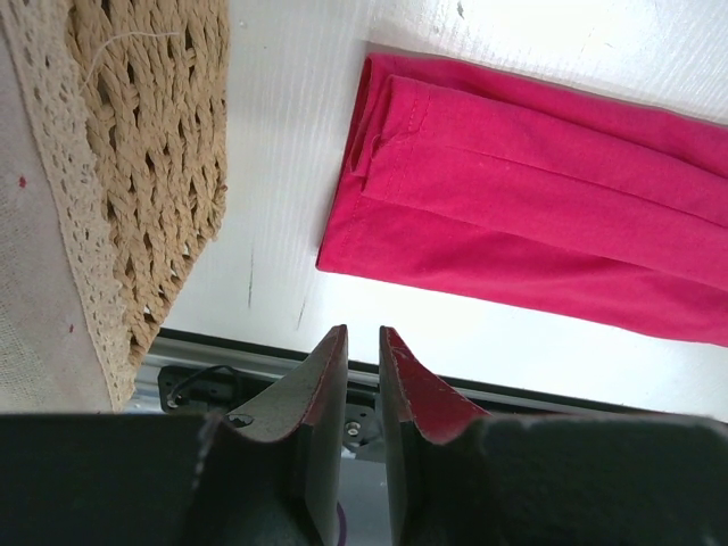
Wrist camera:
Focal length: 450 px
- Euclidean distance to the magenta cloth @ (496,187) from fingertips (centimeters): 14.2
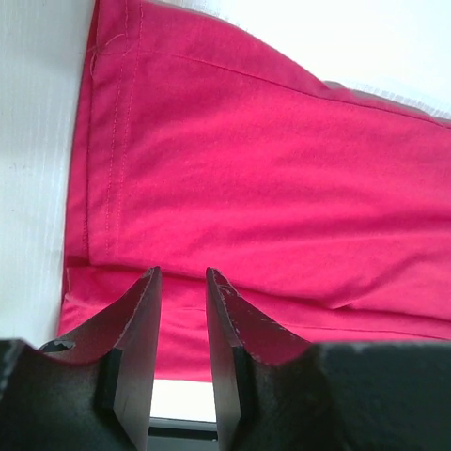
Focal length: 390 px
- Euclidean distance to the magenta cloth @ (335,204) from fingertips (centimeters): 13.7
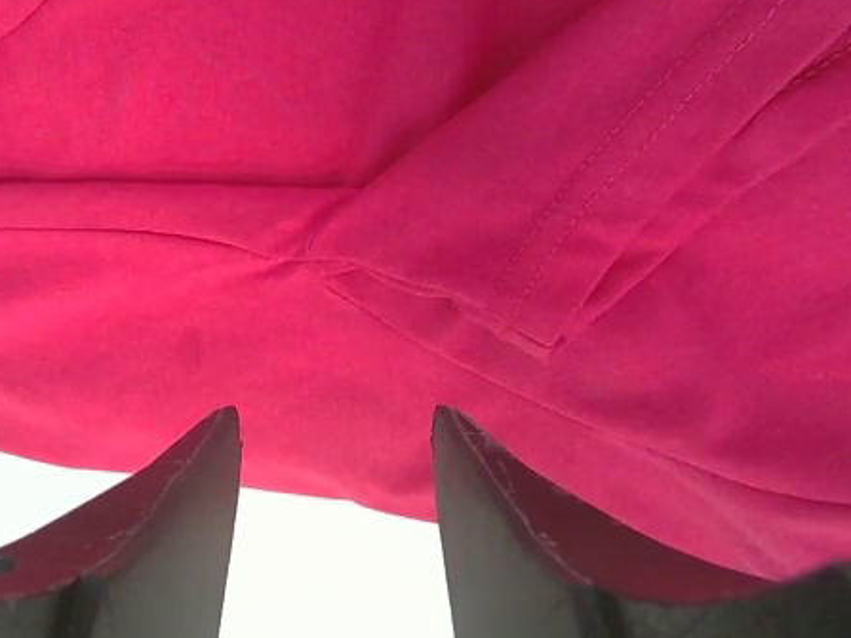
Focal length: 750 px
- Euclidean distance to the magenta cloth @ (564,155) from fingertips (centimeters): 8.7
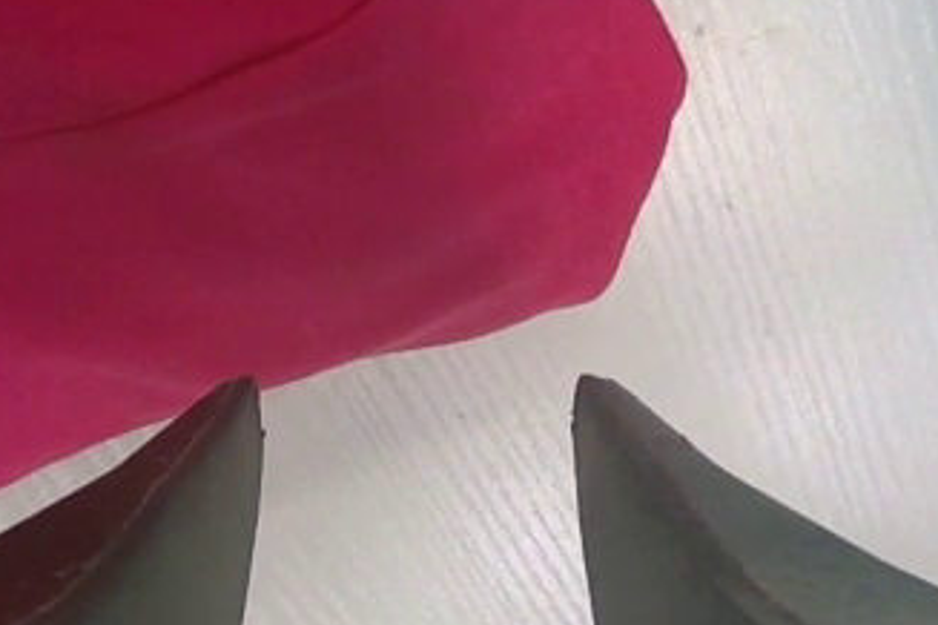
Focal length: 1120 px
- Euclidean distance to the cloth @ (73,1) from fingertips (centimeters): 6.9
